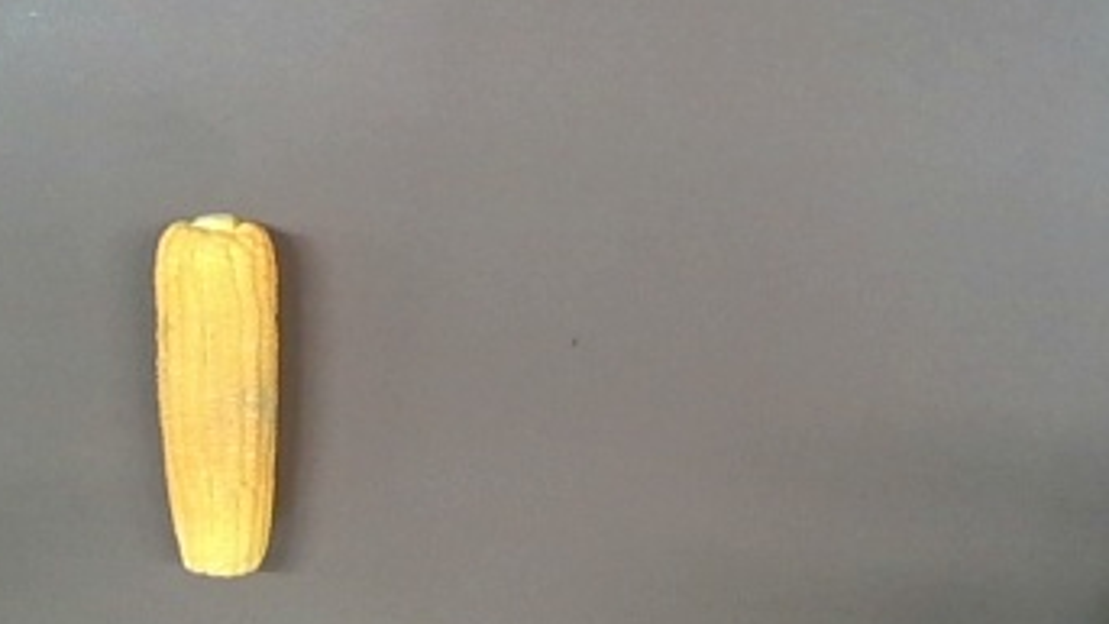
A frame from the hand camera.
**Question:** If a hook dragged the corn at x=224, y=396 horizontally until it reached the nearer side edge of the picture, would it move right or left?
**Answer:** left

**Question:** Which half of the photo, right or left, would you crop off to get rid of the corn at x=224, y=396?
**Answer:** left

